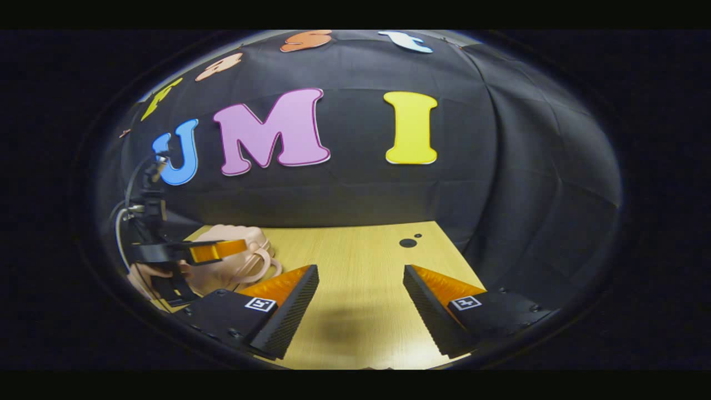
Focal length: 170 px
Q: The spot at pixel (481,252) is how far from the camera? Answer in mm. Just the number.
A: 590
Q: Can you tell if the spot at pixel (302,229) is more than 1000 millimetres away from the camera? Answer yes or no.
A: no
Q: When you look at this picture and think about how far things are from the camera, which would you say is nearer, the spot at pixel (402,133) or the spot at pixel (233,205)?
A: spot at pixel (402,133)
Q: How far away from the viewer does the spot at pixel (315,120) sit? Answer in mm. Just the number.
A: 369
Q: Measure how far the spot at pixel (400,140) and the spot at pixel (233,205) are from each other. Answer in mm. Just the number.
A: 646
